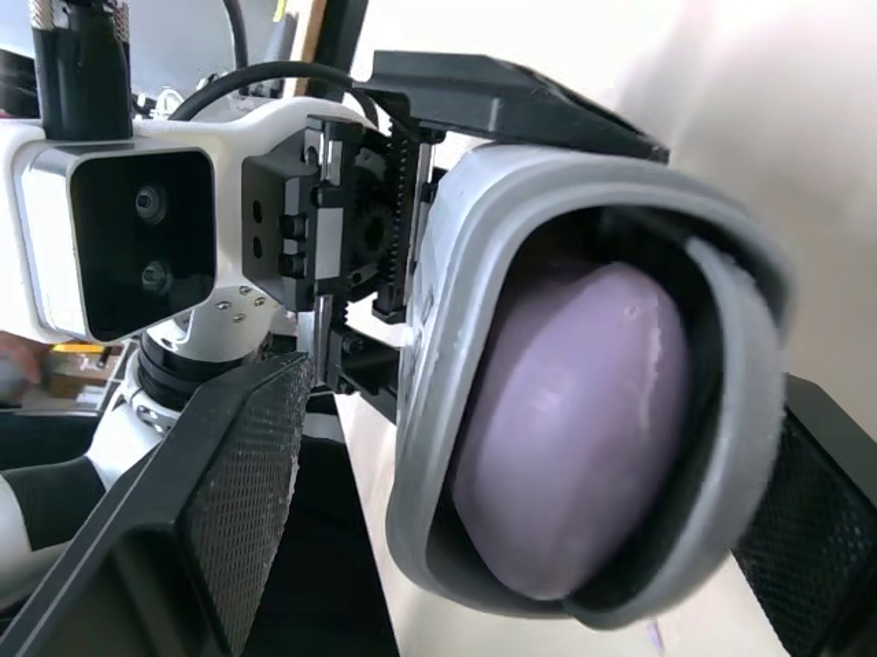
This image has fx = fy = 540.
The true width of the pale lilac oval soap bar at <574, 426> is 2.4 cm.
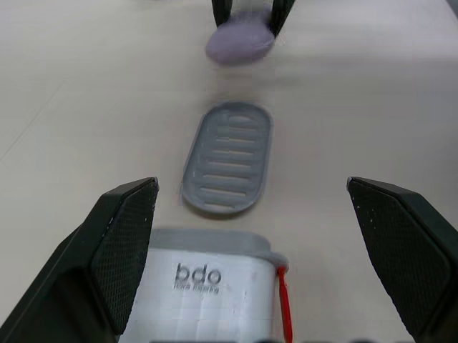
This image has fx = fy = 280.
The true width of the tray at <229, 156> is 5.8 cm.
